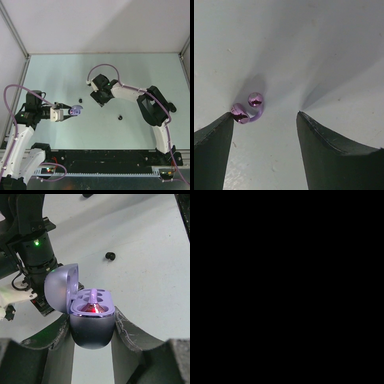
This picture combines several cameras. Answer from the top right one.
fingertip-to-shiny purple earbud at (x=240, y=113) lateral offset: Left: 0.8 inches
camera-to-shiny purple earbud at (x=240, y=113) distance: 5.7 inches
